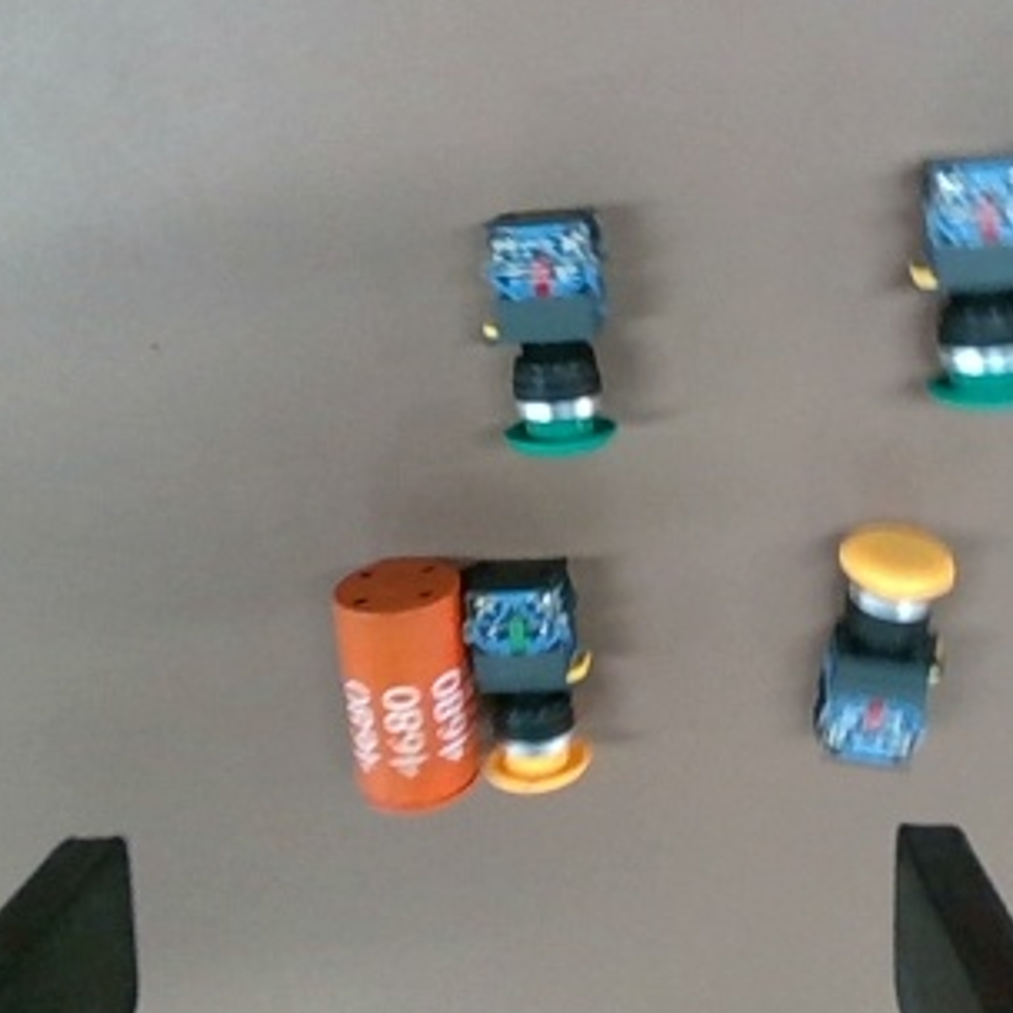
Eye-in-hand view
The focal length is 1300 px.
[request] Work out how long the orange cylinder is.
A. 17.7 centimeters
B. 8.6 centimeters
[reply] B
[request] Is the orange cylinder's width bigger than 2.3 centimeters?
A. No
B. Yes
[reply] B
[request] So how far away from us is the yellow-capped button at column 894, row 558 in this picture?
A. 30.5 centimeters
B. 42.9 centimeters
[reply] B
